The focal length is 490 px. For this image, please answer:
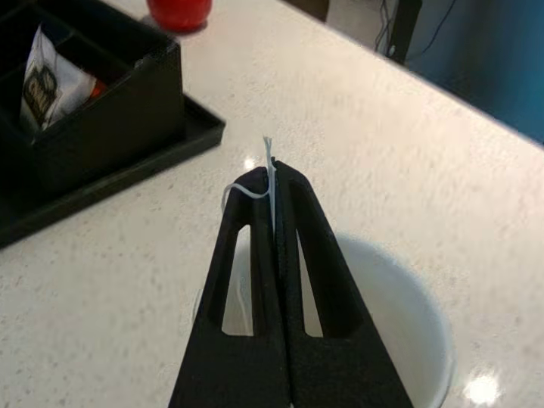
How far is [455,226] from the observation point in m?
0.354

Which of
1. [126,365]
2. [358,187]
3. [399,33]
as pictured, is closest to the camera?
[126,365]

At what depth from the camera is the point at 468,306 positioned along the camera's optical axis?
0.306m

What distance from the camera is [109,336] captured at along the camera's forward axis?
270 mm

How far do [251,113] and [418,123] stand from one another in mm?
148

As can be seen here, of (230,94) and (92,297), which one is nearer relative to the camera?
(92,297)

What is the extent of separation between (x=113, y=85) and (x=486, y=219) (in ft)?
0.901

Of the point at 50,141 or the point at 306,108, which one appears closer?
the point at 50,141

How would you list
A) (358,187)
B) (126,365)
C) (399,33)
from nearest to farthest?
(126,365)
(358,187)
(399,33)

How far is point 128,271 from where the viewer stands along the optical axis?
0.997 feet

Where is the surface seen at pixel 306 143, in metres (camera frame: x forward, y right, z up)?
(0.414, 0.028, 0.051)

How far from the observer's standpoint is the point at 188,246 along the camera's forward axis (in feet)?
1.057

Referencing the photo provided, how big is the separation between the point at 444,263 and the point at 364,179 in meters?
0.090

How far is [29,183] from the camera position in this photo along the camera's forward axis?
1.079 ft

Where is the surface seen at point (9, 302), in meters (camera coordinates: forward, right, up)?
(0.280, -0.157, -0.059)

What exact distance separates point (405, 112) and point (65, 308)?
0.334m

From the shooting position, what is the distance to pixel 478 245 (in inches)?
13.51

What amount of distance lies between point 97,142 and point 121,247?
0.073 m

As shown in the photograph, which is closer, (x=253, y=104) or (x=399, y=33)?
(x=253, y=104)

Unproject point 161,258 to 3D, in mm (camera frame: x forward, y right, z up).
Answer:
(314, -72, -35)

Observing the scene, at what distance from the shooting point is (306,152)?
1.325 feet

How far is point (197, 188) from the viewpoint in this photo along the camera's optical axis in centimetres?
36.4

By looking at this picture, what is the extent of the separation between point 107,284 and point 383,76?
0.344 meters
